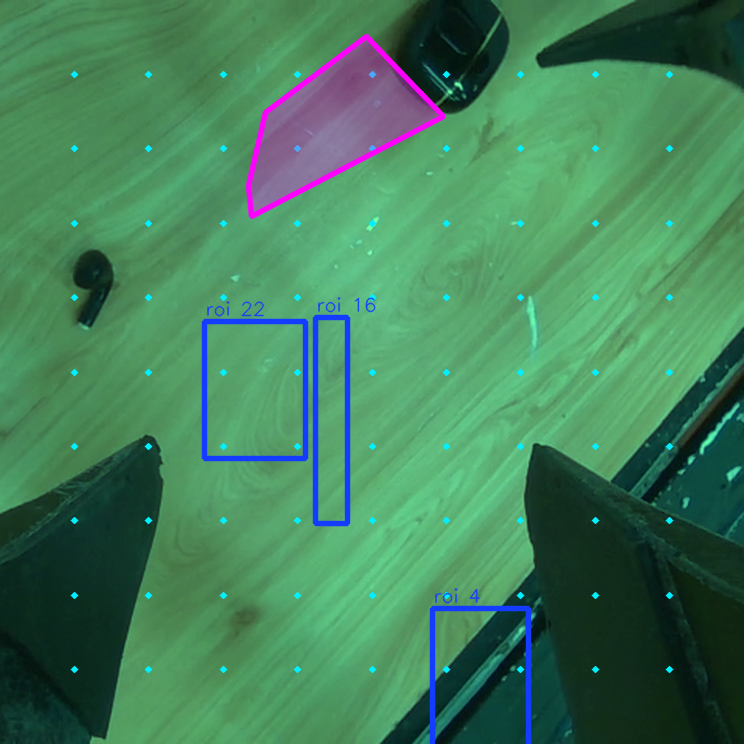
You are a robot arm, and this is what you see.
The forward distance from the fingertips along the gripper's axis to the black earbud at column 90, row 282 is 115 millimeters.
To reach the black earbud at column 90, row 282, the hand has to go left.
